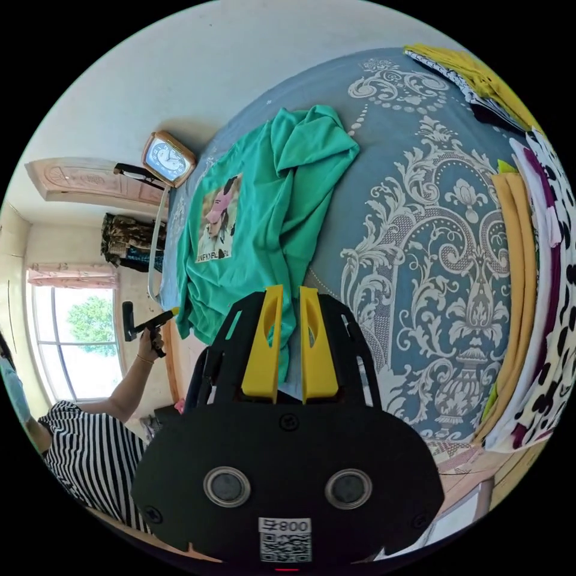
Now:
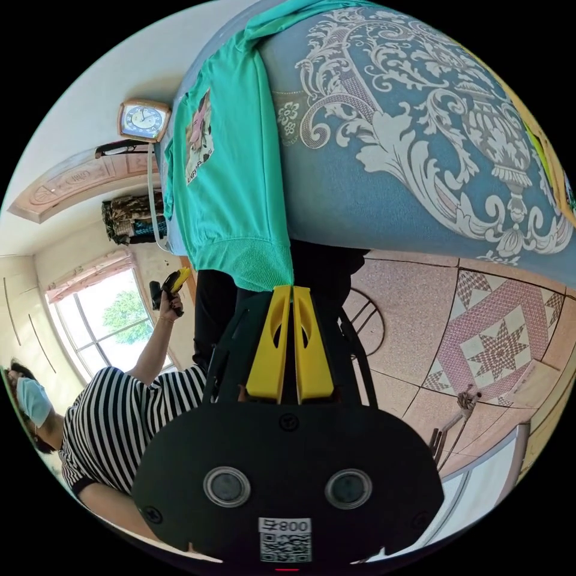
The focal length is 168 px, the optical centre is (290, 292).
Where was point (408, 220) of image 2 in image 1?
hidden
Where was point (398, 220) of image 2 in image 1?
hidden
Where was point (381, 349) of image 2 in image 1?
hidden
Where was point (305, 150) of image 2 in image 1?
hidden
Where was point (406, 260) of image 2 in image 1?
hidden
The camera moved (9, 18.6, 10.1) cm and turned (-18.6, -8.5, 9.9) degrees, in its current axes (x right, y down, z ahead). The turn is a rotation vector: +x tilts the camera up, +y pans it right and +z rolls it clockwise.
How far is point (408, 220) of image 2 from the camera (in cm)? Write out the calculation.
Same point in image 1: hidden, so can't triangulate
Depth ≈ 12.4 cm
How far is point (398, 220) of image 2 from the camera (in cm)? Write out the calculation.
Same point in image 1: hidden, so can't triangulate
Depth ≈ 13.1 cm
